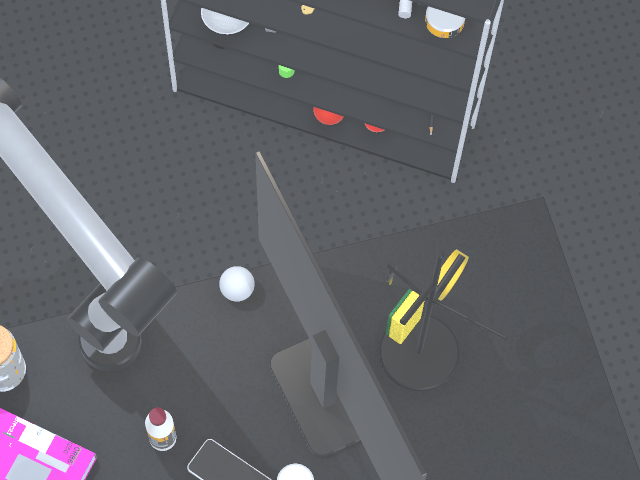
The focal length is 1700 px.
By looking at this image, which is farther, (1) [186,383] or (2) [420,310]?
(1) [186,383]

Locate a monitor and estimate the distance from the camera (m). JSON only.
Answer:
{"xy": [338, 366], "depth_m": 2.954}

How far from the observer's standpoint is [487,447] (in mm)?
3139

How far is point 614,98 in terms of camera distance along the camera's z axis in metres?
4.314

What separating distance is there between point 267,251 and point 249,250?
3.162ft

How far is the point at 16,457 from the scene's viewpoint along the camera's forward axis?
121.35 inches

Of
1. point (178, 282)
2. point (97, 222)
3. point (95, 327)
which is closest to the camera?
point (97, 222)

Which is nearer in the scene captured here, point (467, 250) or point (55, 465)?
point (55, 465)

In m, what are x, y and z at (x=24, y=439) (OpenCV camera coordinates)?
(-0.539, 0.364, 3.095)

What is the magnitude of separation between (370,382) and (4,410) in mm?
765

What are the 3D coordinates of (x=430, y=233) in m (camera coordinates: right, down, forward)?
(0.215, -0.013, 3.301)

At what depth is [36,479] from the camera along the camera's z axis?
306.7 centimetres

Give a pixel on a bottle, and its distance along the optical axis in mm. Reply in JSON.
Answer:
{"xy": [160, 429], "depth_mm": 3021}

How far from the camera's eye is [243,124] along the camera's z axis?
4.267 meters

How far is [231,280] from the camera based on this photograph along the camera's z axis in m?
3.186

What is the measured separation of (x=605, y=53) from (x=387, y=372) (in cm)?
151.8

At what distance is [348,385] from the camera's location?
9.671 feet

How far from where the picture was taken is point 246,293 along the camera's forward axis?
125.85 inches

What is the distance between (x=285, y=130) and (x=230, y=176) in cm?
18.6
